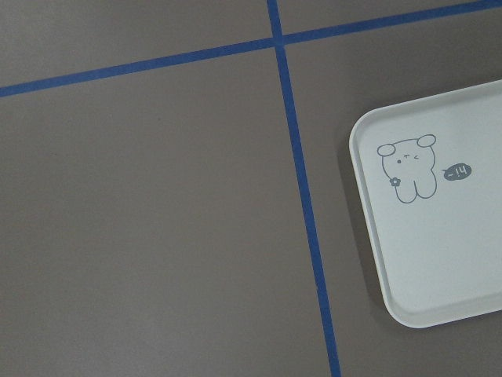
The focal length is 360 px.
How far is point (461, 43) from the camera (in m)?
0.362
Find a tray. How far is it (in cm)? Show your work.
Location: (447, 260)
Endpoints: (421, 99), (471, 317)
Size in pixels = √((471 − 421)² + (317 − 99)²) = 224 px
Actual size ≈ 22.3 cm
Distance from the camera = focal length × actual size / size in pixels = 360 × 22.3 / 224 = 35.8 cm
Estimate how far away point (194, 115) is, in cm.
36.9
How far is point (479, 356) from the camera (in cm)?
36.7
